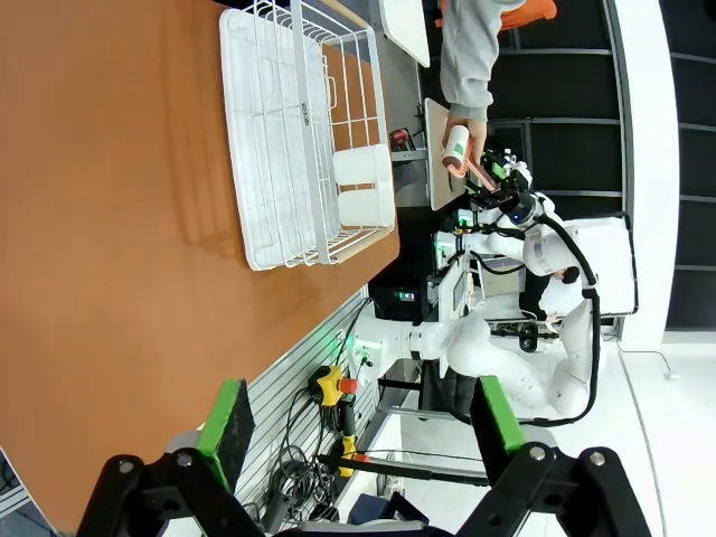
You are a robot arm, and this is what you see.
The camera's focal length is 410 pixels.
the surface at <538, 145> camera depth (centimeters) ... 325
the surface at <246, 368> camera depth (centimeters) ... 59
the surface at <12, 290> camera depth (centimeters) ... 27
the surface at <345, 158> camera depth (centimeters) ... 78
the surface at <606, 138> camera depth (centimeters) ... 299
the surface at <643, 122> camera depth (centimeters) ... 269
